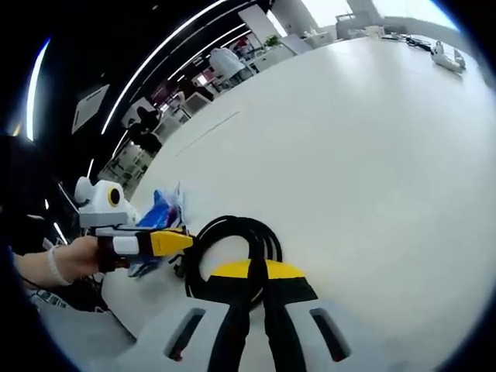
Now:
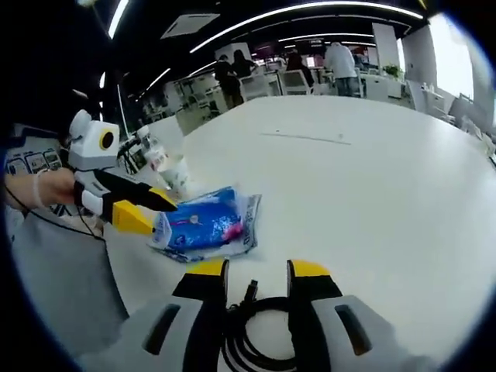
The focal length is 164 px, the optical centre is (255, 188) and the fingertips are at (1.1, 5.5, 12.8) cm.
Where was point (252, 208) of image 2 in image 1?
[179, 200]
